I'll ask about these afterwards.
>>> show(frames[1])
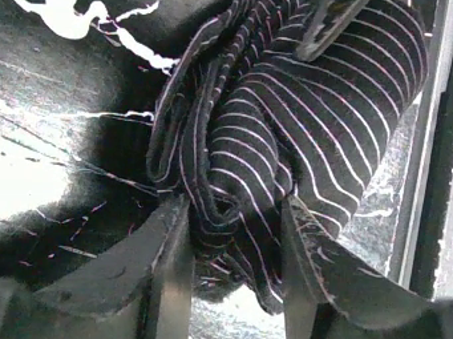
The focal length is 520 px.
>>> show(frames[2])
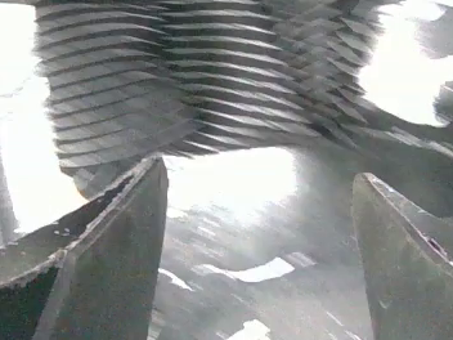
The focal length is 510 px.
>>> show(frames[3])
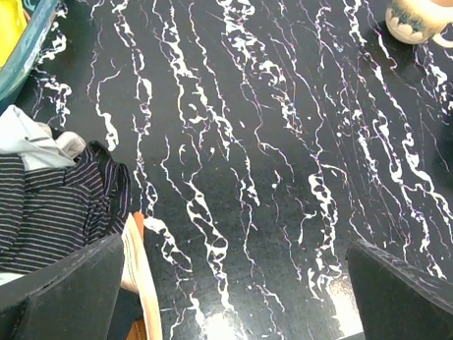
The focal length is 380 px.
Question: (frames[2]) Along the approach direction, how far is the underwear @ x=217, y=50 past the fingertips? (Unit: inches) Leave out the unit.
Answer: 2.6

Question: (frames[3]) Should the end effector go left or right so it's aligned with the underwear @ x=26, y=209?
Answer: left

